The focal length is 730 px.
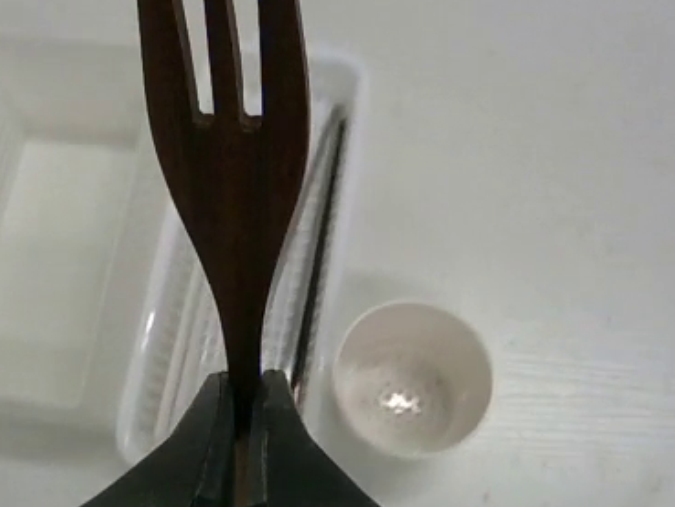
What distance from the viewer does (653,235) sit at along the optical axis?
1.505 ft

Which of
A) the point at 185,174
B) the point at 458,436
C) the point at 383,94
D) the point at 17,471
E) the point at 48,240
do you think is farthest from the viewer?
the point at 383,94

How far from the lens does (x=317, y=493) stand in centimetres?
8.3

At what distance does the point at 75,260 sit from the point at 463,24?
12.08 inches

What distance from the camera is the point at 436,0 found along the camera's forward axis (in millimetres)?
523

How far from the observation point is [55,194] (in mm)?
460

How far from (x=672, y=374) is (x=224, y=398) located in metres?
0.373

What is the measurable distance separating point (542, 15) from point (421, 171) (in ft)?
0.486

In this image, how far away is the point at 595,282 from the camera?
1.465 feet

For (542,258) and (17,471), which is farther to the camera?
(542,258)

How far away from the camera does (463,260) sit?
17.73 inches

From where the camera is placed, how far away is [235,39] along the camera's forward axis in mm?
112

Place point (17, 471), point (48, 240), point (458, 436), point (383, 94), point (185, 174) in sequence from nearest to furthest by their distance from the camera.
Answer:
point (185, 174) < point (458, 436) < point (17, 471) < point (48, 240) < point (383, 94)

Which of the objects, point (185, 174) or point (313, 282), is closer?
point (185, 174)

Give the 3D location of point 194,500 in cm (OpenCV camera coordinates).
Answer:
(-1.6, 2.8, 7.9)

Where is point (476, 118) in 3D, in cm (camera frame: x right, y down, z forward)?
(9.0, -8.8, 48.8)

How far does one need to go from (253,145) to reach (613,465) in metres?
0.363

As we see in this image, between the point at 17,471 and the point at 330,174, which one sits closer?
the point at 17,471

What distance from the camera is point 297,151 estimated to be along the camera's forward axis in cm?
11.3

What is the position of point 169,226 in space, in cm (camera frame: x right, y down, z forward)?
(-9.7, -1.6, 41.2)

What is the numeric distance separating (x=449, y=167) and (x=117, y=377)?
24.4 cm

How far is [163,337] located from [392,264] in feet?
0.476

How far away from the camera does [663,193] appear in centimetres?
46.9
